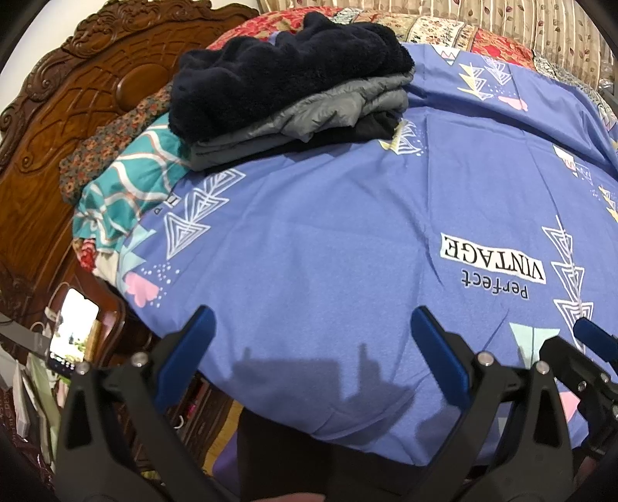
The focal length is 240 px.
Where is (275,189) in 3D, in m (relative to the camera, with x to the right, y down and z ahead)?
(-0.056, -0.086, 0.358)

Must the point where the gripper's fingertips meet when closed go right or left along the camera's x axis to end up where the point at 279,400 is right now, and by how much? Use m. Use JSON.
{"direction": "left", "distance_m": 0.031}

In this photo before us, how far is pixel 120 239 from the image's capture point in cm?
34.3

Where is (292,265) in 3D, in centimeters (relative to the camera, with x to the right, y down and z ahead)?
(-2.2, 2.3, 27.2)

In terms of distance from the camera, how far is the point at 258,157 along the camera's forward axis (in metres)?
0.41

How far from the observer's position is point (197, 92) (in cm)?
27.7

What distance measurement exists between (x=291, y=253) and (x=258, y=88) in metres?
0.26

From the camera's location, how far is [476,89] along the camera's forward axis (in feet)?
1.23

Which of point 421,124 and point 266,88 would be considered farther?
point 421,124

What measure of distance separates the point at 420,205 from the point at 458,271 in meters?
0.10

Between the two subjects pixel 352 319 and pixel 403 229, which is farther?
pixel 403 229

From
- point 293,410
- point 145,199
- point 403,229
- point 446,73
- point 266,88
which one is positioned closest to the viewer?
point 293,410

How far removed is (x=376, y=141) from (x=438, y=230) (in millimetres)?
211

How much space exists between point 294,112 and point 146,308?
378mm

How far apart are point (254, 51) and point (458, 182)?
392 mm

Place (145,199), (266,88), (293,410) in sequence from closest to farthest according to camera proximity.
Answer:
(293,410), (266,88), (145,199)

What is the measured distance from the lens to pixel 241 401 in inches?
8.14

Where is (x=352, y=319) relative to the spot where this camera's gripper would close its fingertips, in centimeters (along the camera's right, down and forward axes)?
(4.0, 3.7, 8.8)

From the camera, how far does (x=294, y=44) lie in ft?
0.98

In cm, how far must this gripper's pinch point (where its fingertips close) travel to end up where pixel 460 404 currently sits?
9.3

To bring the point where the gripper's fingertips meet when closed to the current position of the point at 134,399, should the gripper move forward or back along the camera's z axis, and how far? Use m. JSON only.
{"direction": "back", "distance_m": 0.086}

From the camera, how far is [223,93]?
29.1 cm

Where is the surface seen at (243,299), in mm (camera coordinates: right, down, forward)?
(-78, 63, 259)

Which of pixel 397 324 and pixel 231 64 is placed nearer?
pixel 397 324

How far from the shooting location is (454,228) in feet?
0.83

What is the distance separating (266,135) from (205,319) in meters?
0.36

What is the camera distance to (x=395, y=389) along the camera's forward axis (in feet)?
0.55
